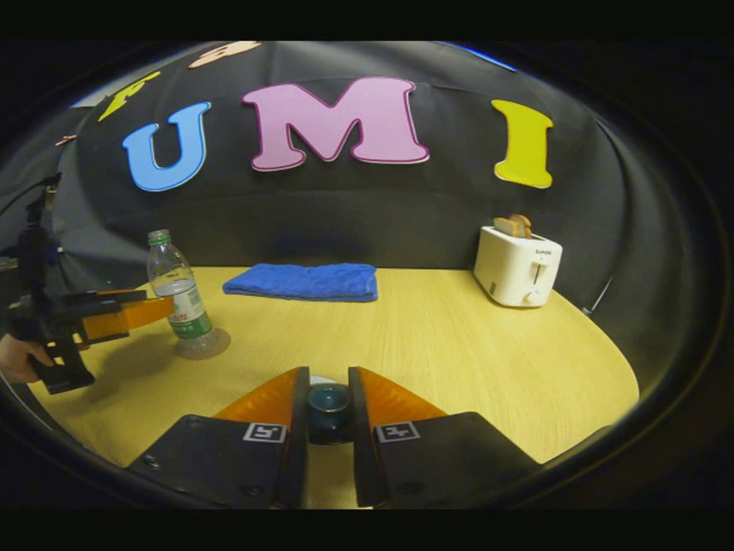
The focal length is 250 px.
> Given the teacup lid located at (329, 408) and the white toaster located at (517, 265), return the one farther from the camera.
white toaster
> Find the depth of the bottle located at (178, 294). Give it in millimeters. Roughly is fine. Leave out the unit.
241
> Which is nearest the camera out of the point at (395, 109) and the point at (416, 405)?
point at (416, 405)
> Which one's nearer, the point at (398, 313) or the point at (262, 435)?
point at (262, 435)
